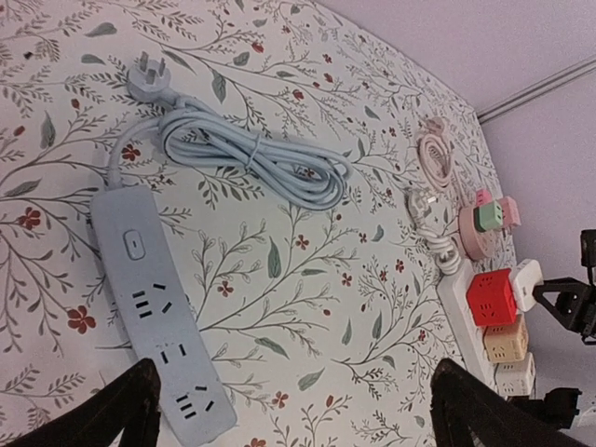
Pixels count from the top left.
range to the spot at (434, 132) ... 514mm
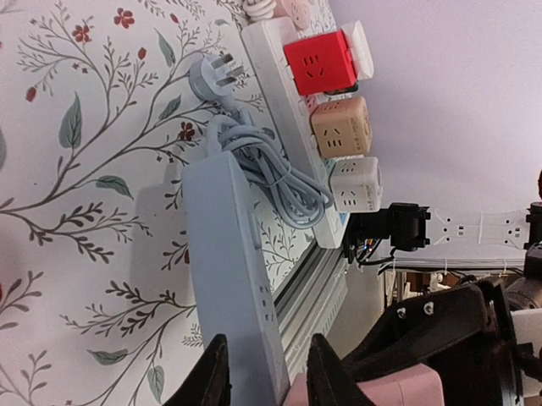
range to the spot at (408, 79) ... 585mm
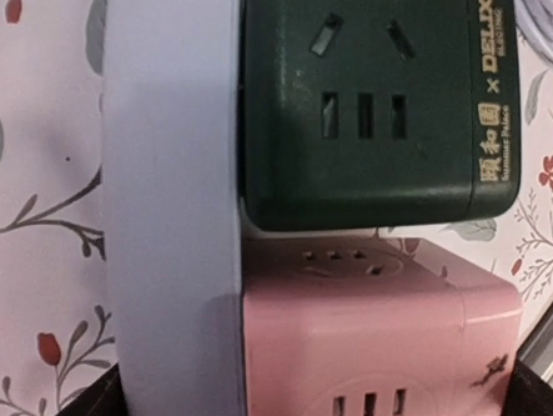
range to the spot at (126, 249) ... 77mm
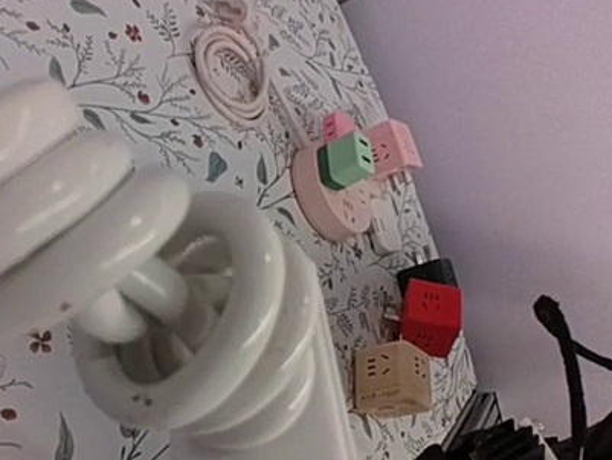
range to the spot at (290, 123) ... 519mm
